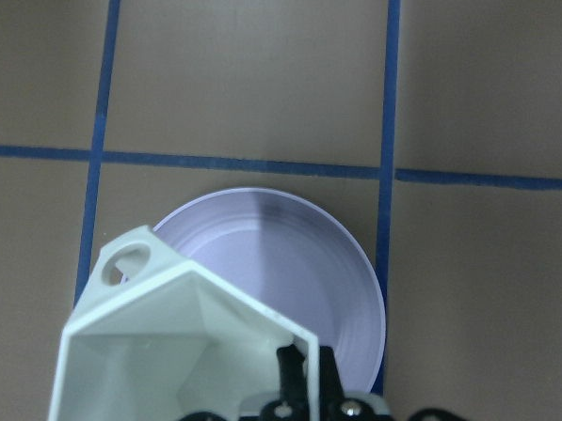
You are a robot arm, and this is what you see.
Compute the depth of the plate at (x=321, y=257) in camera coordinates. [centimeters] 33.3
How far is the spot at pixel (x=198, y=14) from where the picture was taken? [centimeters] 36.5
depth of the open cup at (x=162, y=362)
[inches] 7.3
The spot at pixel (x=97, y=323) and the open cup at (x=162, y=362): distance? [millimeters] 35
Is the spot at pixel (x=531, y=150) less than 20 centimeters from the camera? Nope.
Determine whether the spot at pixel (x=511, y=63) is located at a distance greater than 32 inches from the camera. Nope.
